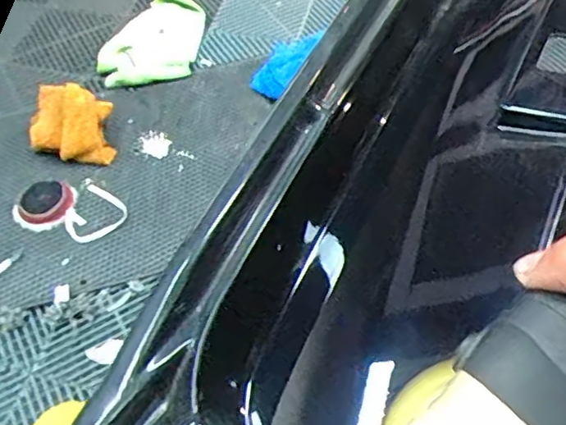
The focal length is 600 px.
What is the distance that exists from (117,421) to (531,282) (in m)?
0.260

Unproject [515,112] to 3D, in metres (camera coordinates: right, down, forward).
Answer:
(0.190, -0.082, 0.492)

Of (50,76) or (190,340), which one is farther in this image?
(50,76)

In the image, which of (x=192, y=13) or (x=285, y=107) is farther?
(x=192, y=13)

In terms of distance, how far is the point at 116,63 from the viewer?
118.9cm

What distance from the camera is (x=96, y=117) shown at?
105.8 centimetres

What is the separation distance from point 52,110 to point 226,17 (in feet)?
1.388

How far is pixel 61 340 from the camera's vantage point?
87.8 centimetres

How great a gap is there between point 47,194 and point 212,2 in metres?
0.559

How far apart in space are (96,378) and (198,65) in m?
0.632

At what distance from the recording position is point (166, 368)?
1.255 ft

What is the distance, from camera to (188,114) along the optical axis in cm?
109.6

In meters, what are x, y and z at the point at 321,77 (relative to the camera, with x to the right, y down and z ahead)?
(0.031, -0.110, 0.492)

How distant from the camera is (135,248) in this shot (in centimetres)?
97.3

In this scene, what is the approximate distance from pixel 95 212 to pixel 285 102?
24.05 inches

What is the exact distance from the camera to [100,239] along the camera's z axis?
97.8 cm

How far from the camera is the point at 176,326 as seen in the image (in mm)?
394

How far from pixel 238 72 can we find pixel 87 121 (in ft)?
0.999

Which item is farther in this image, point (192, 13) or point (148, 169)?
point (192, 13)

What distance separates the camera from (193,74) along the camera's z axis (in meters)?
1.168

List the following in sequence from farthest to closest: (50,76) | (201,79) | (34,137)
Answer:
1. (50,76)
2. (201,79)
3. (34,137)

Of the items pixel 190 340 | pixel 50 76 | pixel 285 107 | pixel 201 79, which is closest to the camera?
pixel 190 340

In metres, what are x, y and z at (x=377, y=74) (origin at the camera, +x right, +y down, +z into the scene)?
(0.084, -0.122, 0.531)
